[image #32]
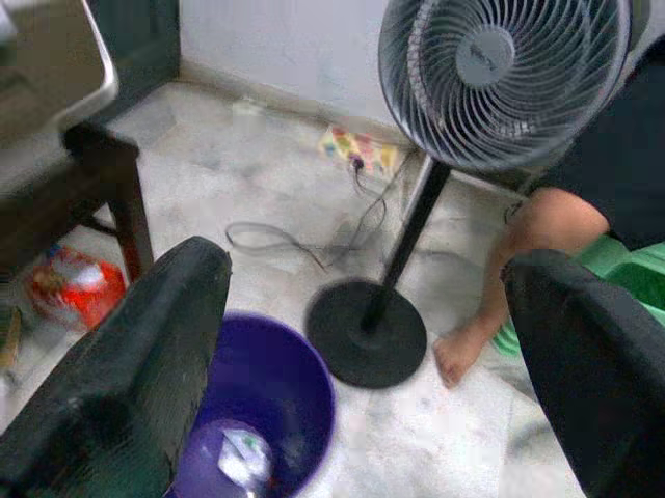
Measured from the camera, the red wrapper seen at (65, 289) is eighty centimetres away.
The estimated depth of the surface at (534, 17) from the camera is forty-three centimetres.
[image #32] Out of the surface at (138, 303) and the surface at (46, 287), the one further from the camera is the surface at (46, 287).
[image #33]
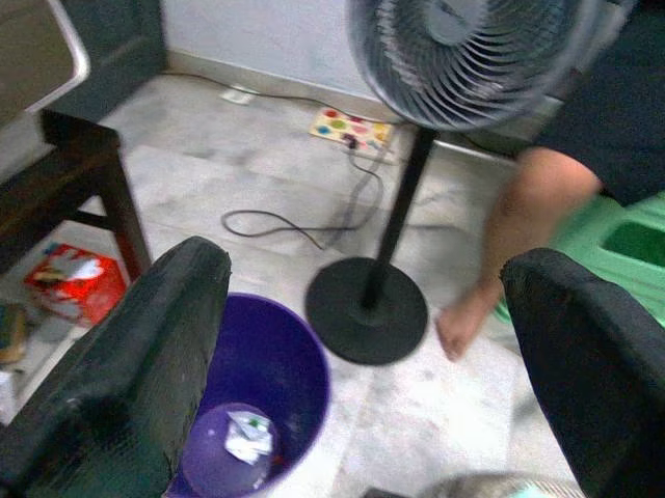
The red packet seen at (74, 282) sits eighty-two centimetres from the camera.
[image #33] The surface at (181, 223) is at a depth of one hundred nine centimetres.
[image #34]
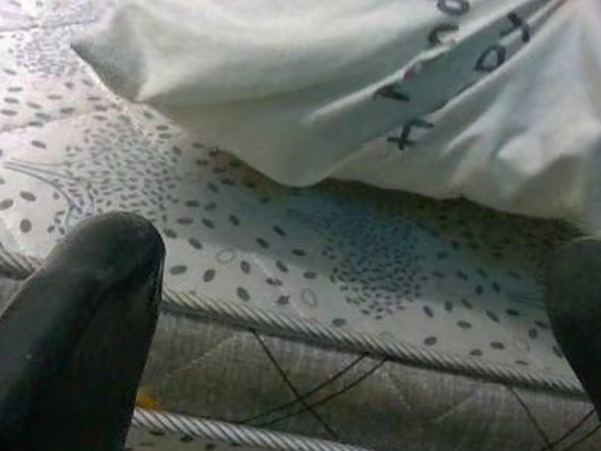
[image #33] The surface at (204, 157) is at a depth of one hundred twenty-eight centimetres.
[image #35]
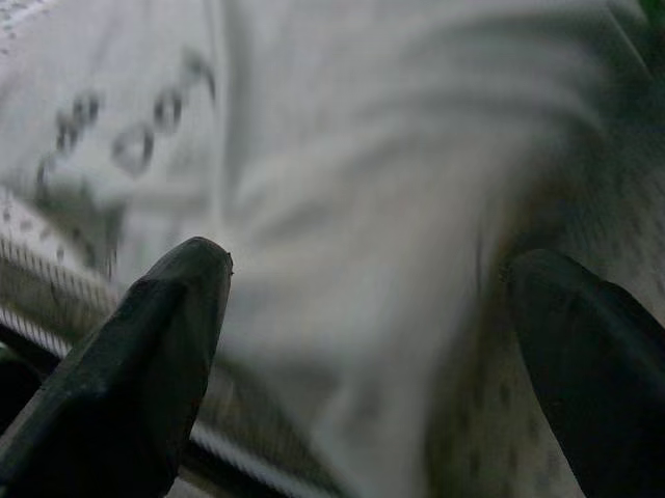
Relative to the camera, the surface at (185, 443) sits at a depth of eight centimetres.
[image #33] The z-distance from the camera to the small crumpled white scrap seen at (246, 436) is seventy-six centimetres.
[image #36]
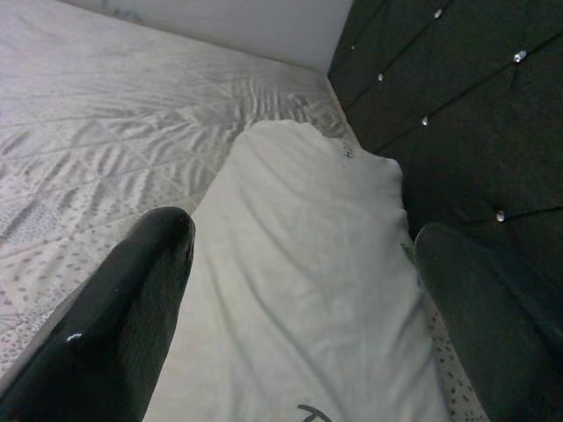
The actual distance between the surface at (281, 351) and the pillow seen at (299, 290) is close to six centimetres.
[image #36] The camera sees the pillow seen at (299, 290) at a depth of thirty-five centimetres.
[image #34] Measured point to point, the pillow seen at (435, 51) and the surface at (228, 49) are ten centimetres apart.
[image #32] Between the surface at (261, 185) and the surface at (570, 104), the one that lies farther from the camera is the surface at (261, 185).
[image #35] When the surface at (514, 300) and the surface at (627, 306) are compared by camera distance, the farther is the surface at (514, 300).
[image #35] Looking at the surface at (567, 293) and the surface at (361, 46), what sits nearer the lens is the surface at (567, 293).
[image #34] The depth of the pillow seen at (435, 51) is twenty-nine centimetres.
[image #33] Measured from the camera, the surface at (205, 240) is nine centimetres away.
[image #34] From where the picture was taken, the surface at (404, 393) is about thirty-four centimetres away.
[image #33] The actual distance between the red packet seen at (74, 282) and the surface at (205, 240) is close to eighty-six centimetres.
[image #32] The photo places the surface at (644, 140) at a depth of sixty-three centimetres.
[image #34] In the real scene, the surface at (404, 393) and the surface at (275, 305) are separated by nine centimetres, point to point.
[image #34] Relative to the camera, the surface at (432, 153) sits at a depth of thirty-one centimetres.
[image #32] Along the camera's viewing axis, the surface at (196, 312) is eight centimetres out.
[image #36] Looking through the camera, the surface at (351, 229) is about forty-three centimetres away.
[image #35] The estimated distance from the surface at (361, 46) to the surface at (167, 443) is sixteen centimetres.
